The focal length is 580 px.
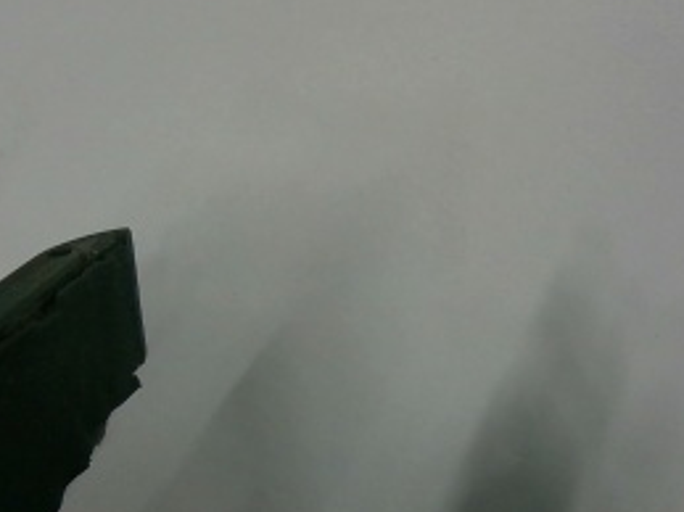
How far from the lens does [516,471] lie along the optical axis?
116 millimetres

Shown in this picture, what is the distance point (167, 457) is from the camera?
114 millimetres

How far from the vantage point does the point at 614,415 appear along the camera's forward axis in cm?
12.2

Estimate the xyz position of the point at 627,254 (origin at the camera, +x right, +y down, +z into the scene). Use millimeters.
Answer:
(73, 0, 142)

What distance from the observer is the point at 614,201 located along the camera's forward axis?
0.150 meters

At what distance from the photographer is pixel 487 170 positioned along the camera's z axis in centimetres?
15.3

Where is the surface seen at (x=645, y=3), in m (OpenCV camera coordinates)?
(0.107, -0.089, 0.192)

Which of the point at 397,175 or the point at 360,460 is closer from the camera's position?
the point at 360,460

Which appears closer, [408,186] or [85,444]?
[85,444]

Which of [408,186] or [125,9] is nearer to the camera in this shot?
[408,186]

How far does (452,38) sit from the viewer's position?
0.582 feet

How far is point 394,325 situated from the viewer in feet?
0.426

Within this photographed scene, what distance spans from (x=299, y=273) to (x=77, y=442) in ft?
0.220

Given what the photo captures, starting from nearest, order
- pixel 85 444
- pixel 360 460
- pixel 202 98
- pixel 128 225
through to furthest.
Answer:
pixel 85 444, pixel 360 460, pixel 128 225, pixel 202 98

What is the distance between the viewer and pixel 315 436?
0.118m

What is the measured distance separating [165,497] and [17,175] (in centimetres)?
8.6

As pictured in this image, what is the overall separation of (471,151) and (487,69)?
0.034m

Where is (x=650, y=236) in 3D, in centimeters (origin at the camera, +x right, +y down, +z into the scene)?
(8.1, -0.5, 14.5)

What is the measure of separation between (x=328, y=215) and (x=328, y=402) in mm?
46

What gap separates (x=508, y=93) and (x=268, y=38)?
2.92 inches

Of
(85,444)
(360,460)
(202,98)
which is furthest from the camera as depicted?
(202,98)

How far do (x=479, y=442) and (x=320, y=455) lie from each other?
0.033 meters

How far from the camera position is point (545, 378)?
0.413 feet
